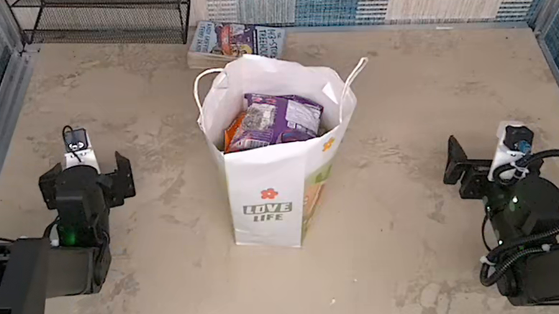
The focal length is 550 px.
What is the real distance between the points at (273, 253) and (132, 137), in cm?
35.6
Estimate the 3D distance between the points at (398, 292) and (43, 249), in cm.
58.4
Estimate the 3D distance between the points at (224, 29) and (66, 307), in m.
0.636
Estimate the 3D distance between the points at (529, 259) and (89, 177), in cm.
58.1
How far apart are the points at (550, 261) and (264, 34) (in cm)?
72.4
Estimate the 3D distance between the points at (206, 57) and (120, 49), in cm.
20.7
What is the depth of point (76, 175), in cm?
74.4
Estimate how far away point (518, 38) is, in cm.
124.8
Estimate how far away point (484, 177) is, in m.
0.829
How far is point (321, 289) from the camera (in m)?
0.869
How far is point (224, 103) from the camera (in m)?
0.850
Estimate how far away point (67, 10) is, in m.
1.211
